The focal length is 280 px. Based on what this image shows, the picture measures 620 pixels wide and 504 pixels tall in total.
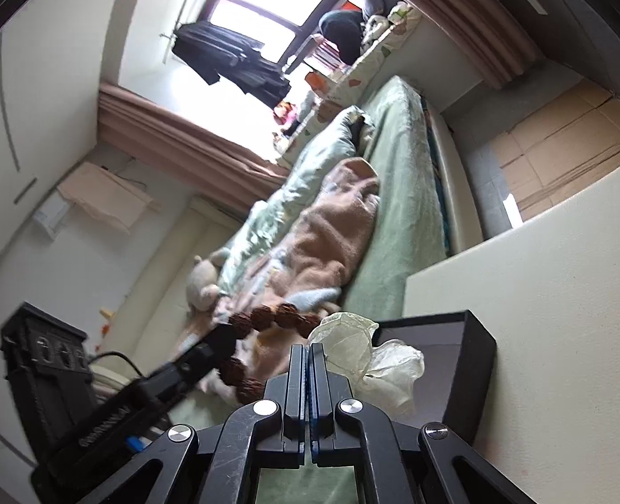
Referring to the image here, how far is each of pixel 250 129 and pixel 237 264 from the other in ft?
4.59

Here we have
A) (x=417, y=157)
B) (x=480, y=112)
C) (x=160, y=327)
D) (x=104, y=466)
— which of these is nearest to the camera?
(x=104, y=466)

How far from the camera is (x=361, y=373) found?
0.421 feet

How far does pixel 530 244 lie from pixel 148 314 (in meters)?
2.24

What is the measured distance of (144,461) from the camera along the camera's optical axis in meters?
0.04

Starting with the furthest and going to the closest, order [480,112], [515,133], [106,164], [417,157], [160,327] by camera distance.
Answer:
1. [106,164]
2. [160,327]
3. [480,112]
4. [515,133]
5. [417,157]

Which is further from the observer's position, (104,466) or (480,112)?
(480,112)

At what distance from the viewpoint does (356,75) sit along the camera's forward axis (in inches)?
53.56

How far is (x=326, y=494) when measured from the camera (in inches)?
7.98

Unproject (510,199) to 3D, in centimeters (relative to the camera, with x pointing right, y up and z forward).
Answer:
(68.2, 20.0, 74.9)

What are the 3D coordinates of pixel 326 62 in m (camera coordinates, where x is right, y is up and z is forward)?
(0.153, 1.633, 1.946)

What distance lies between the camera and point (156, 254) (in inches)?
83.26

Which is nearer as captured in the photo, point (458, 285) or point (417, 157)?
point (458, 285)

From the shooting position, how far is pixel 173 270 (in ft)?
6.90

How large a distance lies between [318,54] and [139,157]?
184.7 centimetres

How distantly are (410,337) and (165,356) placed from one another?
77.67 inches

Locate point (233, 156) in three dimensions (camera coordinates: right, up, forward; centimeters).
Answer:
(-58.1, 74.8, 199.4)

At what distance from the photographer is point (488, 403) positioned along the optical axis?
0.15 metres

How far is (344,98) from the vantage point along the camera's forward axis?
149.5 centimetres

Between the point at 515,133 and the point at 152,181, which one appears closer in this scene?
the point at 515,133

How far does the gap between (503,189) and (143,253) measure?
8.088 ft

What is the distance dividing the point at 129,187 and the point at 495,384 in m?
2.69

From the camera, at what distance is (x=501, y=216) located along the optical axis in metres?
0.75
